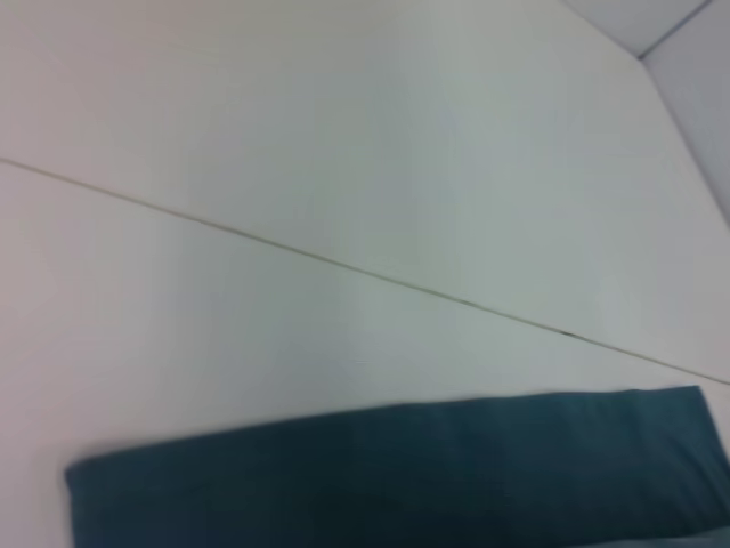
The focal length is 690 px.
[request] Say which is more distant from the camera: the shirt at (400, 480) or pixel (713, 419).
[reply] pixel (713, 419)
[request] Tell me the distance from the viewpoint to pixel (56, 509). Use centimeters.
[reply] 24.3
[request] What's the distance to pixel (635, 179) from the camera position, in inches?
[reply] 31.0
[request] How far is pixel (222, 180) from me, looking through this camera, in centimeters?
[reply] 37.6
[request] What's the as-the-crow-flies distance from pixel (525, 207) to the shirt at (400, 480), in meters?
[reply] 0.312
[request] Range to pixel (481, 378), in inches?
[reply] 16.8
